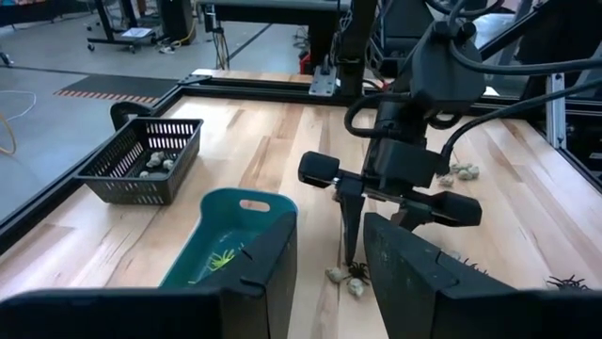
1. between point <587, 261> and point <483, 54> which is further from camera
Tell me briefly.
As for point <587, 261> and point <483, 54>, the farther away is point <483, 54>.
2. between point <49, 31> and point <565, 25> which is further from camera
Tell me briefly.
As for point <49, 31> and point <565, 25>, the farther away is point <49, 31>.
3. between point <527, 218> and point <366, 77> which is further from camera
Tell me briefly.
As for point <527, 218> and point <366, 77>, the farther away is point <366, 77>.
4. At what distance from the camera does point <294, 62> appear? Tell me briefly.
The camera sees point <294, 62> at a depth of 341.2cm.
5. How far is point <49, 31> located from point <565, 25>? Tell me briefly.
The real-world distance between point <49, 31> and point <565, 25> is approximately 582.3cm.
